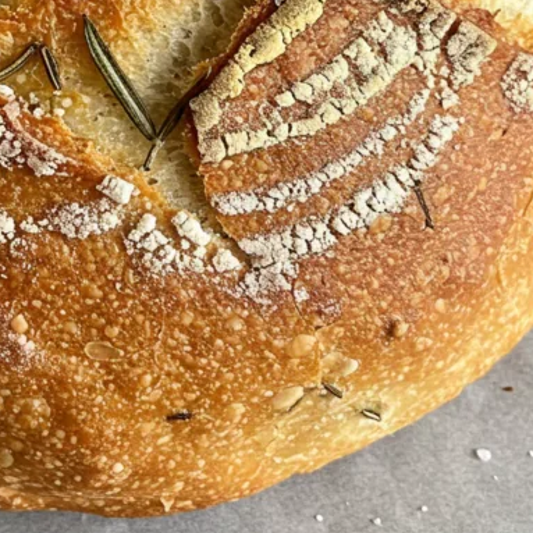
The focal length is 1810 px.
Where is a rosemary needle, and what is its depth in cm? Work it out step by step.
Position in the image: (118, 81)
Edges: (84, 17), (153, 139)
Size in the image = √((153 − 84)² + (139 − 17)²) = 140 px
Real size ≈ 2.8 cm
Distance = focal length × real size ÷ size in the image = 1810 × 2.8 ÷ 140 = 36.2 cm
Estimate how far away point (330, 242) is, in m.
0.36
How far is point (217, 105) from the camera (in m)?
0.36
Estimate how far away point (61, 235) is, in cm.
35.9
